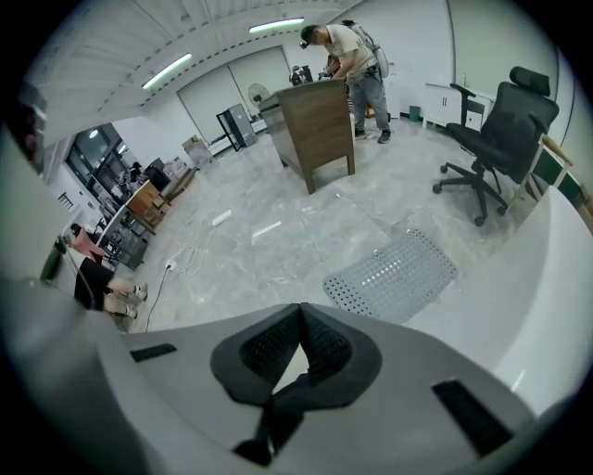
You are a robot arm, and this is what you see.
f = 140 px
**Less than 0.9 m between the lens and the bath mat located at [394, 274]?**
Yep.

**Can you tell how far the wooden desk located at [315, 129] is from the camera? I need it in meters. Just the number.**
0.778

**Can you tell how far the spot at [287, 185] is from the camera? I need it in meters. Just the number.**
1.304

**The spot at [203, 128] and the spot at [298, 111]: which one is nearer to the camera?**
spot at [298, 111]

